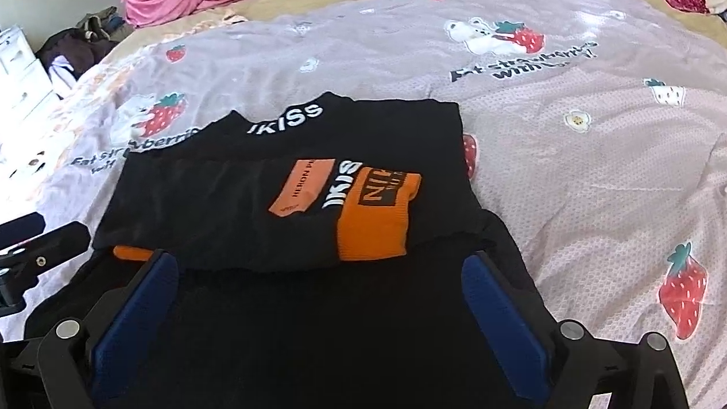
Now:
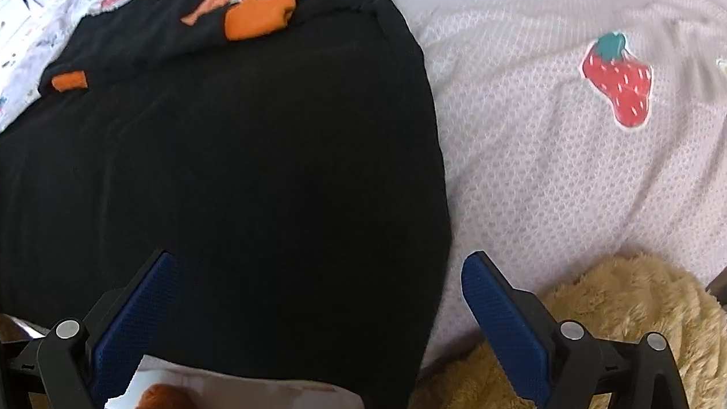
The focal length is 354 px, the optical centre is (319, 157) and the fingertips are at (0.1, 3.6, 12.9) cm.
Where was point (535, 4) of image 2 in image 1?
[619, 209]
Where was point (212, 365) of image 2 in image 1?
out of view
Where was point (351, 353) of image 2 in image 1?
out of view
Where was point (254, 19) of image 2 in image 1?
[368, 238]
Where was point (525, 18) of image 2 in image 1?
[618, 242]
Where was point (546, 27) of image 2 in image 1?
[634, 250]
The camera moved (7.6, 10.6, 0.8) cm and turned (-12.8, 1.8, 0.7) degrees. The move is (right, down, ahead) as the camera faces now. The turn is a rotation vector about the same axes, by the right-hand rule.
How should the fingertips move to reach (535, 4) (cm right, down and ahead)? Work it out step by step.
Same point in image 1: (619, 209)
Lens distortion: too large to triangulate
Depth by eye ≈ 20.9 cm
Right of the camera ≈ 16.1 cm
Down from the camera ≈ -11.4 cm
From the fingertips = (right, down, depth) − fingertips = (16.1, -11.4, 20.9) − (0.1, 3.6, 12.9) = (16.0, -15.0, 8.0) cm
Would closing now pinch that exact spot? no
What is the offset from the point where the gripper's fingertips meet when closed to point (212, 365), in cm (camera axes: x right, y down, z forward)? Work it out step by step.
Same point in image 1: out of view, so can't triangulate
Depth by eye ≈ 15.7 cm
Right of the camera ≈ -5.7 cm
Down from the camera ≈ 11.0 cm
From the fingertips = (right, down, depth) − fingertips = (-5.7, 11.0, 15.7) − (0.1, 3.6, 12.9) = (-5.8, 7.4, 2.8) cm
Would closing now pinch that exact spot? no
